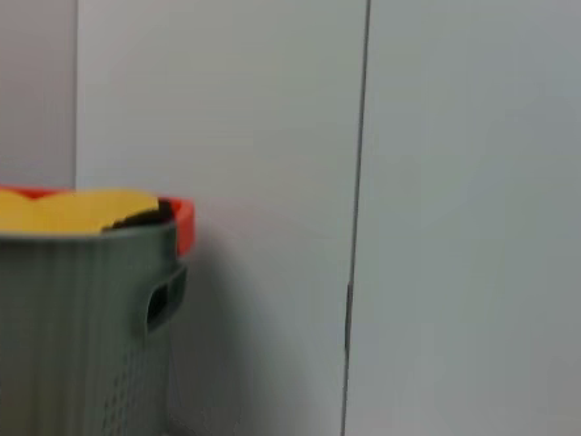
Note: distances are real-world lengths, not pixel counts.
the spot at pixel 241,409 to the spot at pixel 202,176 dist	18.5 cm
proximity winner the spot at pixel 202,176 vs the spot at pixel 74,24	the spot at pixel 202,176
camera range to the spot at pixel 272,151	56.8 cm
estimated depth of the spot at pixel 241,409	62.9 cm
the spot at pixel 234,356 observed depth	62.6 cm
